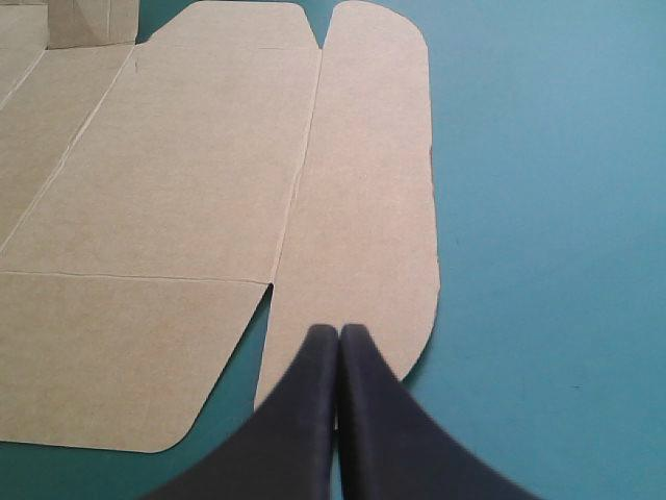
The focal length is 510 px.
### How far off are the gripper fingertips from the brown cut-board box near <225, 158>? Report lengths in cm.
Around 28.4 cm

